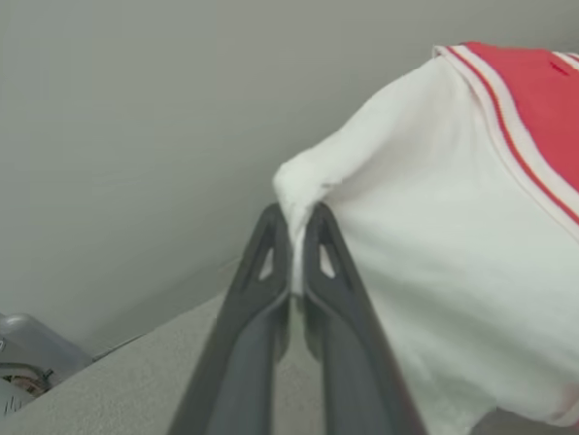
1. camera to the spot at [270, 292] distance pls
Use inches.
about 3.2 in
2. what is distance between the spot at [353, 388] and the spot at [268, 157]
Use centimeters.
about 51.5 cm
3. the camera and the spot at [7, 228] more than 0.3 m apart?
yes
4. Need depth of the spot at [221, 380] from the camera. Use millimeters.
about 66 mm
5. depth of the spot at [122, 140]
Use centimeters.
about 48.4 cm
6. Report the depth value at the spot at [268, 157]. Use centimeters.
about 57.1 cm
